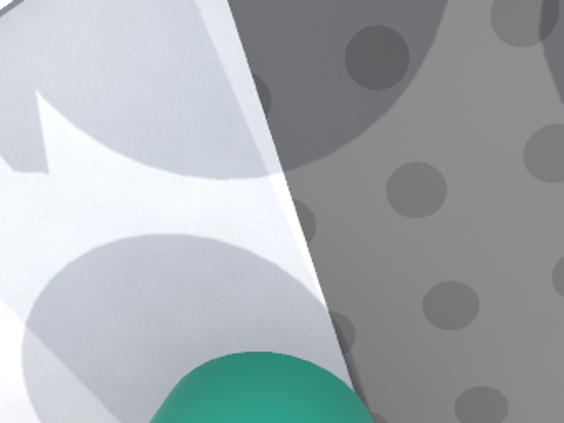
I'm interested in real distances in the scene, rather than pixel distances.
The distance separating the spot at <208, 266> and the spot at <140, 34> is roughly 5.0 cm.
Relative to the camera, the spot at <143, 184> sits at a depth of 16.4 cm.
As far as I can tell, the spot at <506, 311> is 16.4 cm from the camera.
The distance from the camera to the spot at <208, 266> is 17.0 cm.
